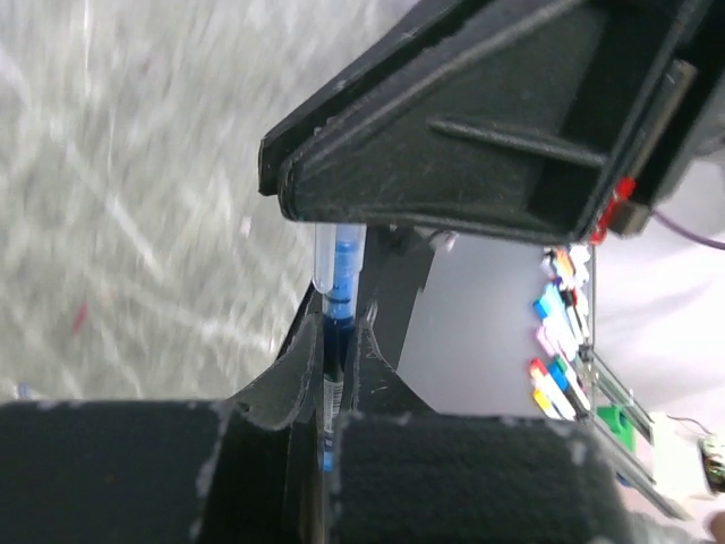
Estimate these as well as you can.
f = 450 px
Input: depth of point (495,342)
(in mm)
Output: ~564mm.
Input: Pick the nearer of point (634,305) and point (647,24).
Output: Point (647,24).
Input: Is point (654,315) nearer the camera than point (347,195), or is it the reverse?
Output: Point (347,195).
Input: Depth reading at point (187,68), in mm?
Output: ~355mm.
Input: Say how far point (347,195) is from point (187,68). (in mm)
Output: ~332mm.
